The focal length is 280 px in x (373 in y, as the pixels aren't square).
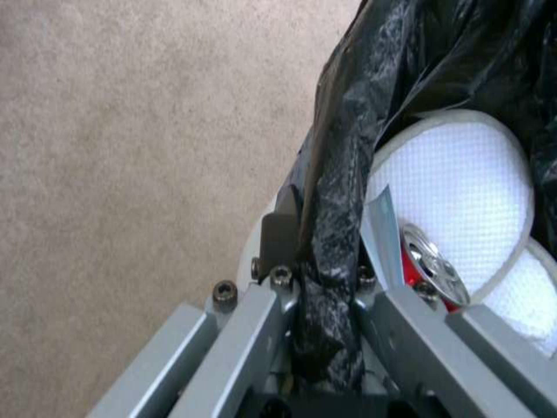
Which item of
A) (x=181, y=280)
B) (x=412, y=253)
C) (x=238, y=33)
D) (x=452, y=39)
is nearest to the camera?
(x=452, y=39)

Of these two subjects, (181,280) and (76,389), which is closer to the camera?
(76,389)

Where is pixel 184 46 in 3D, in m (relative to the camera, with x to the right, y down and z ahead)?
(-0.179, -0.231, 0.546)

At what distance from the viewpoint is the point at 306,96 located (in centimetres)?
66.6

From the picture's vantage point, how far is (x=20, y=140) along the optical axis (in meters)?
0.375

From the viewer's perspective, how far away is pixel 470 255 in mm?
199

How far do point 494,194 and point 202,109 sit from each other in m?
0.453

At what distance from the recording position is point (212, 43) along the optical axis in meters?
0.581

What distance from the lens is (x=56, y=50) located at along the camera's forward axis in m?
0.434

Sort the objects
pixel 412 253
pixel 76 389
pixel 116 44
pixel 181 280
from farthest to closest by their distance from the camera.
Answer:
1. pixel 116 44
2. pixel 181 280
3. pixel 76 389
4. pixel 412 253

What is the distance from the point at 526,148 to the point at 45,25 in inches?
23.94

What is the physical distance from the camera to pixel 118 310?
14.45 inches

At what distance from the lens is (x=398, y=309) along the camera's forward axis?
0.079m

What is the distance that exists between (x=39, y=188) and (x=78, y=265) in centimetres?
9.2

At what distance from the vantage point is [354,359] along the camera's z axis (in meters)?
0.087

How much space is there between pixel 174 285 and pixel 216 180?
0.150 metres

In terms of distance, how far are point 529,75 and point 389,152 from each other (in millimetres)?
80

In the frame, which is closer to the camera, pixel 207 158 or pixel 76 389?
pixel 76 389

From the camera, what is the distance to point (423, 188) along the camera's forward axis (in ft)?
0.643

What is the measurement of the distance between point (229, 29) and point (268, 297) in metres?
0.622

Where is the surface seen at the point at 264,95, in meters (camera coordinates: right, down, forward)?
(-0.027, -0.177, 0.604)

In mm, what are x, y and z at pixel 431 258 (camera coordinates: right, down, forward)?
(101, 25, 186)

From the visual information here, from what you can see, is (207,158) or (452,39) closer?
(452,39)
